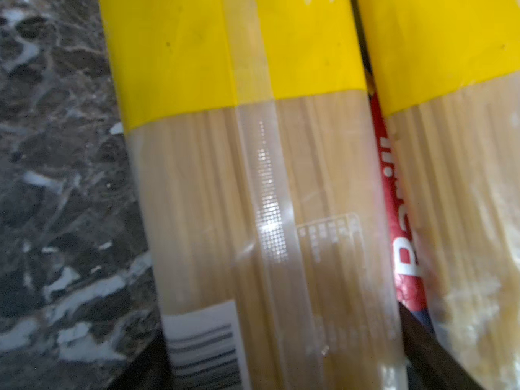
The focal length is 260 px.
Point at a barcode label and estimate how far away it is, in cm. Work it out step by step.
Position in the image: (202, 334)
Endpoints: (170, 365), (244, 352)
Span in pixels = √((244 − 170)² + (365 − 352)²) = 75 px
Actual span ≈ 1.9 cm
Depth = focal length × actual span ÷ span in pixels = 260 × 1.9 ÷ 75 = 6.6 cm
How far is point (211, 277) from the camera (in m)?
0.066
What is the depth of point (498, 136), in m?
0.074
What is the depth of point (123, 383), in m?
0.061
